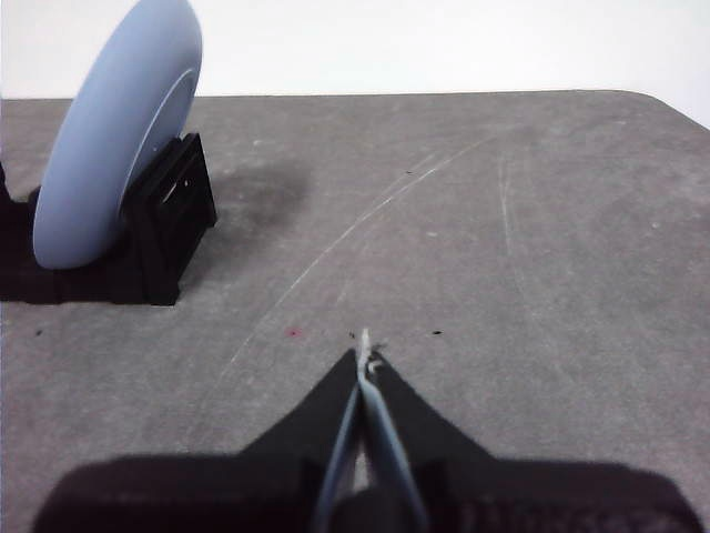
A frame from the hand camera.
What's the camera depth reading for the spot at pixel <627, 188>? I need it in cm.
47.5 cm.
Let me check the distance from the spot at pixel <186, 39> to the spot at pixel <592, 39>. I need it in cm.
60.3 cm.
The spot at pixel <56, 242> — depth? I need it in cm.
27.3 cm.
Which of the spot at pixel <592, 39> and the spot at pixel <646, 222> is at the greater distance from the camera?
The spot at pixel <592, 39>.
